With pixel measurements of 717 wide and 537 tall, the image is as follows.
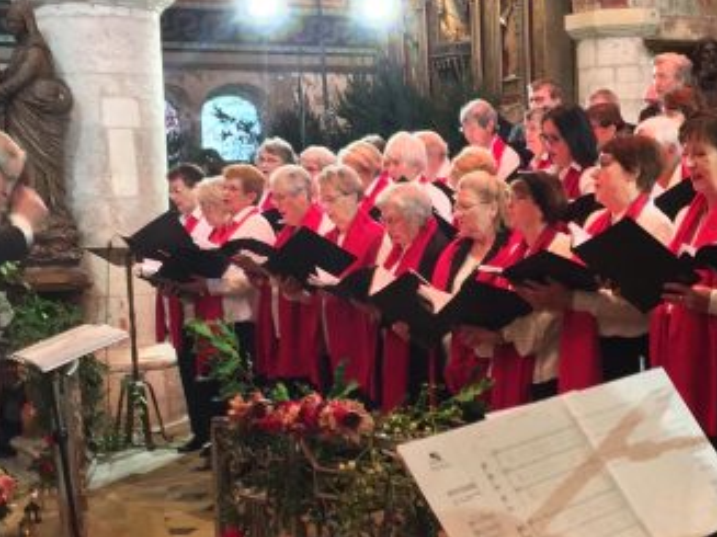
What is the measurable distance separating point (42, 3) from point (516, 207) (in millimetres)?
5214

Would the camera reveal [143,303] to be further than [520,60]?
No

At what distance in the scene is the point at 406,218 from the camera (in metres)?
6.28

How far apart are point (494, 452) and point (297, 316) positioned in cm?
504

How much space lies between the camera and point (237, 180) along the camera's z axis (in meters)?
8.25

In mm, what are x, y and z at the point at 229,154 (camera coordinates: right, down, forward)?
(-1245, -1109, 15149)

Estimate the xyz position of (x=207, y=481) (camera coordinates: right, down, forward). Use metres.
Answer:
(-0.80, 1.13, 8.17)

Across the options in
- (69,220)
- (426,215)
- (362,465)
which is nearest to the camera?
(362,465)

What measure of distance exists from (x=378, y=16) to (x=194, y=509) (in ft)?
29.1

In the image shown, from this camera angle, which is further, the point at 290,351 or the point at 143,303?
the point at 143,303

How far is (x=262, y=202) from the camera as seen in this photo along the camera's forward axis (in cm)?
841

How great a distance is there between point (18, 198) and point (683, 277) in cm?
231

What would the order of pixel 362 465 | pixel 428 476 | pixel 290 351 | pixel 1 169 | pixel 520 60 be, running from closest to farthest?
pixel 428 476, pixel 362 465, pixel 1 169, pixel 290 351, pixel 520 60

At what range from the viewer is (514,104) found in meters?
13.4

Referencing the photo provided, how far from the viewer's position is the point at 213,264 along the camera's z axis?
7.59 m

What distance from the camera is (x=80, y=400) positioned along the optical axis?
7730 mm

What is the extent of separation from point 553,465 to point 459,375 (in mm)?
3327

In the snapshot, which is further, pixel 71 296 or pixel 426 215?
pixel 71 296

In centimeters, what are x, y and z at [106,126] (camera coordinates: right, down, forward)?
(-155, -88, 972)

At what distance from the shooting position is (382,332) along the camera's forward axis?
675cm

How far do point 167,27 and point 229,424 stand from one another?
33.3ft

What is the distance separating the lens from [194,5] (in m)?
14.7

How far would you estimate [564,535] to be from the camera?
2451 mm
